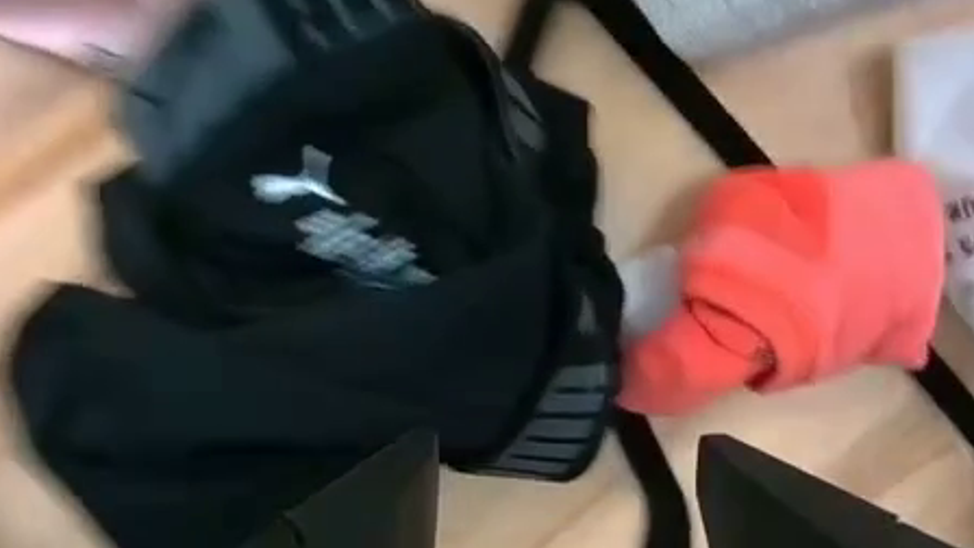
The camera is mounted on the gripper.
The gripper's remaining advance to be level with the black garment at <211, 388> is 5.8 centimeters.
Depth-wise, along the approach, the cloth at <812, 262> lies in front of the fingers by 11.2 centimeters.
The side-to-side move that centers the gripper on the black garment at <211, 388> is 8.1 centimeters to the left.
To reach the cloth at <812, 262>, the hand has to go right.
